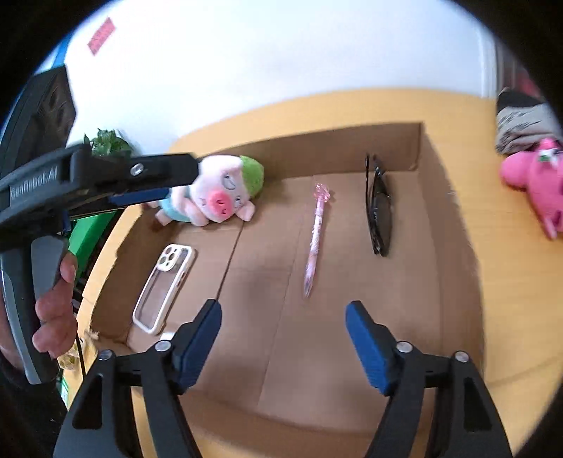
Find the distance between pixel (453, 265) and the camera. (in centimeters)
15.1

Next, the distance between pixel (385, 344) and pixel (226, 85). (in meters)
0.884

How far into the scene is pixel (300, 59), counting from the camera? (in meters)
0.519

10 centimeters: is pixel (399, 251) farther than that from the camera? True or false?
true

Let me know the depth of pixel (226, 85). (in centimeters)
63.3

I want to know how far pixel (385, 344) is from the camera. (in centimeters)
7.4

